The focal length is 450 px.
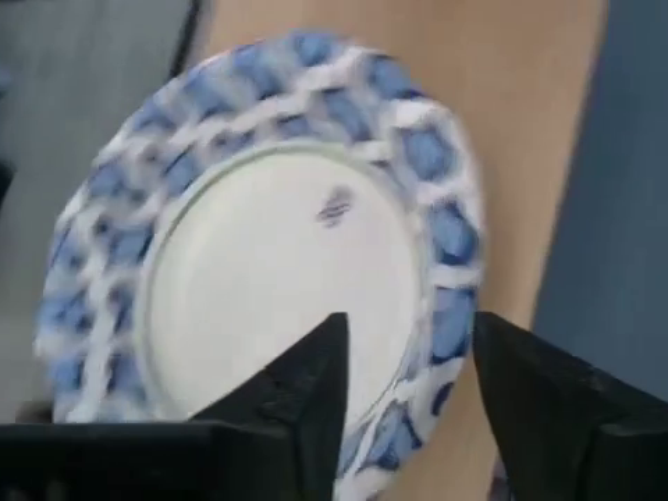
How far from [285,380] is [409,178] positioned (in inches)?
3.49

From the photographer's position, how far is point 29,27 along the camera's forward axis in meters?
2.173

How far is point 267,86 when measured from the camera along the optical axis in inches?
6.81

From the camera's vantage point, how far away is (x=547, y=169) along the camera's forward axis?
0.154 meters

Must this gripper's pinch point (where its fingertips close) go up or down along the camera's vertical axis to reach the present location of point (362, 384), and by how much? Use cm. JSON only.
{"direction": "down", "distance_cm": 2.5}

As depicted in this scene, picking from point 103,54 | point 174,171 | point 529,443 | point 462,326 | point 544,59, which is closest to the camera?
point 529,443

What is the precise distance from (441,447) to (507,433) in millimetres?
80

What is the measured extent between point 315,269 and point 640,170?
8.93 inches

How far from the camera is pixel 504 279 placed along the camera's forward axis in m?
0.155

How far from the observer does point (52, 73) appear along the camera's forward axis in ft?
6.618

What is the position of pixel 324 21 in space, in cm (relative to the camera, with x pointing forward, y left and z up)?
(21.1, 0.4, 10.7)

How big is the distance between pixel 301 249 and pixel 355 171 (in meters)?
0.037

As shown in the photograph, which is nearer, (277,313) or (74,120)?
(277,313)

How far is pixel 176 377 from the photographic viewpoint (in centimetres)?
19.4

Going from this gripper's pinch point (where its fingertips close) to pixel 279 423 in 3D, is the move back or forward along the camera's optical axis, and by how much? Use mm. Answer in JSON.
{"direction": "back", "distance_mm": 50}

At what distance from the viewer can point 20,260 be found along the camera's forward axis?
6.083 ft

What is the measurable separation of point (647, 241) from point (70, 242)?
1.008 feet

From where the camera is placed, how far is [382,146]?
0.152 meters

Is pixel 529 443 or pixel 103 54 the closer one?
pixel 529 443

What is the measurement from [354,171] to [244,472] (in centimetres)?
13.6

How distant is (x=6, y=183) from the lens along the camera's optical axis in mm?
2012

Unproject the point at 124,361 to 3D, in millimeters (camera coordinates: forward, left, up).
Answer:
(193, 87, -46)

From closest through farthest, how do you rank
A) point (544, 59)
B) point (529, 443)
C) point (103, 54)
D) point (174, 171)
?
point (529, 443) < point (544, 59) < point (174, 171) < point (103, 54)

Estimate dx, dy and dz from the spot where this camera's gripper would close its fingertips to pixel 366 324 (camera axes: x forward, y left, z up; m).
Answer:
(0.049, 0.007, -0.006)

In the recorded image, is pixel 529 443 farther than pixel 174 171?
No

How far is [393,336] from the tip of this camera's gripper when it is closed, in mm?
42

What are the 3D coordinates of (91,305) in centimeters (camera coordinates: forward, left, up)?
(19.7, 10.2, -2.3)
